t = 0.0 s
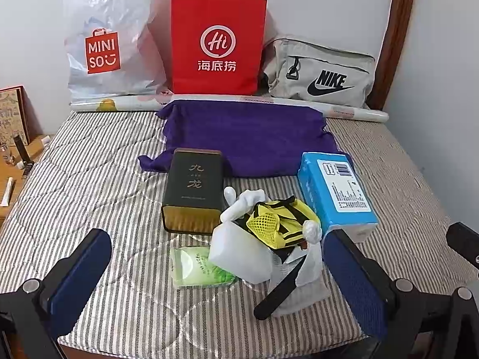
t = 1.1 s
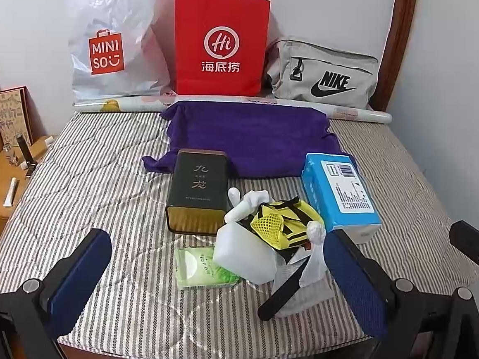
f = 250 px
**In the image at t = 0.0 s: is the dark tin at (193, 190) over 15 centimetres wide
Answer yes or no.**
No

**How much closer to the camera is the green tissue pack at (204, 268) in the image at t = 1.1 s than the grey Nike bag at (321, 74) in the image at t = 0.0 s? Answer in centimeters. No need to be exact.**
33 centimetres

